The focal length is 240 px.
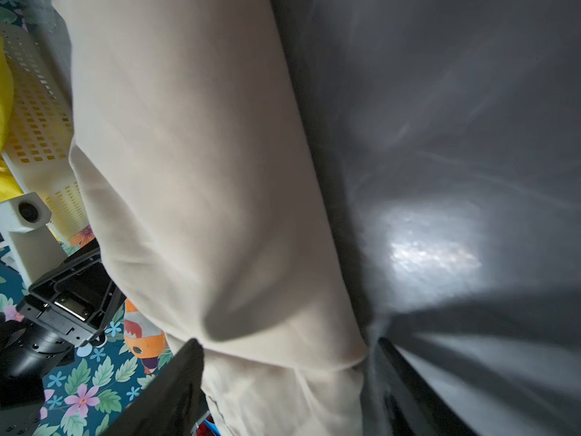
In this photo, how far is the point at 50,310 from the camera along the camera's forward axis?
0.211 metres

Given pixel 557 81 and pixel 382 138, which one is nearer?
pixel 557 81

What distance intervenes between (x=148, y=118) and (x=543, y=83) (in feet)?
0.296

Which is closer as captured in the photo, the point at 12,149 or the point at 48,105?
the point at 12,149

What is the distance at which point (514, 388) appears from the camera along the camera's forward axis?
7.2cm

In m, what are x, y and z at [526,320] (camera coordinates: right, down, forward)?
(0.058, 0.024, 0.062)

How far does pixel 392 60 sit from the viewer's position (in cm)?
5.8

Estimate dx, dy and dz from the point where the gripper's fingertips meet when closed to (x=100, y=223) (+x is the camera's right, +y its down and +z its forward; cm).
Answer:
(-10.0, -4.5, 3.5)

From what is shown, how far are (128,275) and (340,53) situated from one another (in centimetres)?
14.2

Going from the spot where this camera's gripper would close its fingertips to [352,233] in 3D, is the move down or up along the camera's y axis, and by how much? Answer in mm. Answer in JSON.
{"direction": "up", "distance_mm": 43}

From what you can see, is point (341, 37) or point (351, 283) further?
point (351, 283)

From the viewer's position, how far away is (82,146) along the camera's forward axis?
0.099 metres

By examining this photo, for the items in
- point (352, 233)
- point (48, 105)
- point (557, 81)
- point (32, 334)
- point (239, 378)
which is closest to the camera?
point (557, 81)

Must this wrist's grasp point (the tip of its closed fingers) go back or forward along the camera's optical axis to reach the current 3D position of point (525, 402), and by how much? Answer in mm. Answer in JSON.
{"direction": "back", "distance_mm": 24}

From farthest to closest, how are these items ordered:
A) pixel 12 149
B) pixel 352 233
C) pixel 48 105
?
pixel 48 105 > pixel 12 149 > pixel 352 233

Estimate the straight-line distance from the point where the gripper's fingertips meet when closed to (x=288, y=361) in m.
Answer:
0.007

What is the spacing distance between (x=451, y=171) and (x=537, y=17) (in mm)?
28

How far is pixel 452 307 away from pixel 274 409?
9.3 centimetres

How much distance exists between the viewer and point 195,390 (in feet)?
0.288

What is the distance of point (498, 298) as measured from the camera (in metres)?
0.065

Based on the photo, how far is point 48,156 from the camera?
35.5 centimetres

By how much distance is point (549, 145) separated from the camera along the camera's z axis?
47 millimetres

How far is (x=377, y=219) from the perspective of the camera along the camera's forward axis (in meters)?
0.080

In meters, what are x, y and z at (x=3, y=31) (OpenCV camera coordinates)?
(-0.482, -0.291, 0.390)

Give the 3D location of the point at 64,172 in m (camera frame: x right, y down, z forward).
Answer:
(-0.346, -0.065, 0.361)

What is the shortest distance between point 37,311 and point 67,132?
30.7 centimetres

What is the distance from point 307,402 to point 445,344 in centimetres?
6.2
